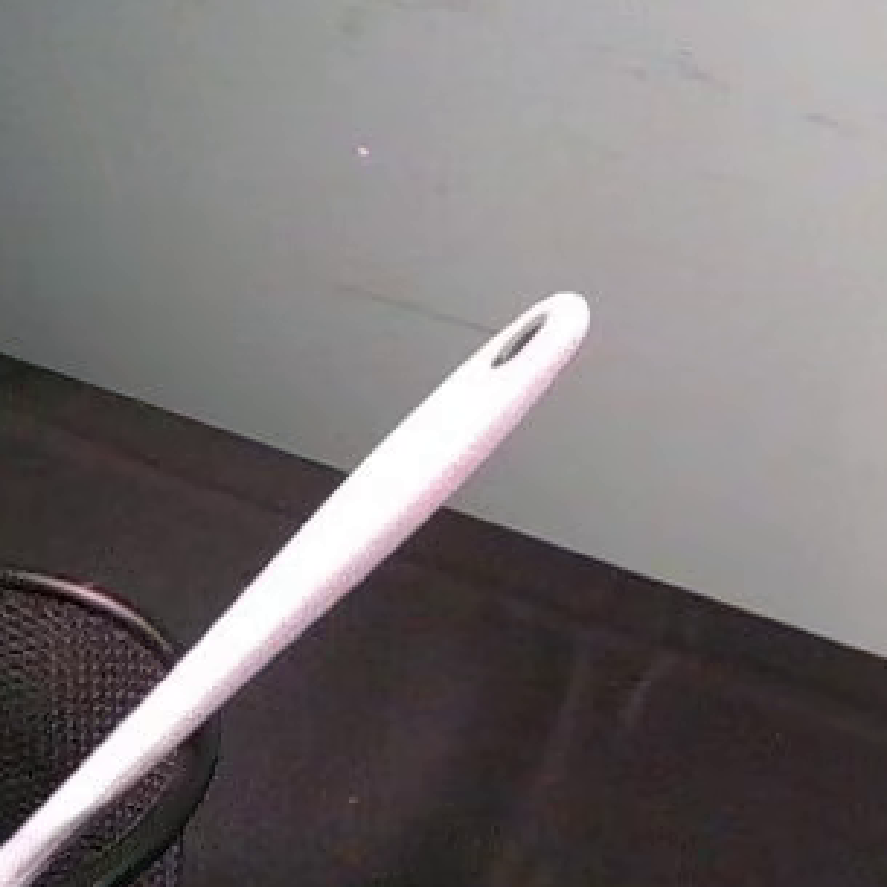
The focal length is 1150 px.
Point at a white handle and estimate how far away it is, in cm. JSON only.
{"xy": [478, 405], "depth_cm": 15.8}
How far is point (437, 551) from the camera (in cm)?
41.4
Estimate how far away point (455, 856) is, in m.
0.302
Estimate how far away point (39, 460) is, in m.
0.412
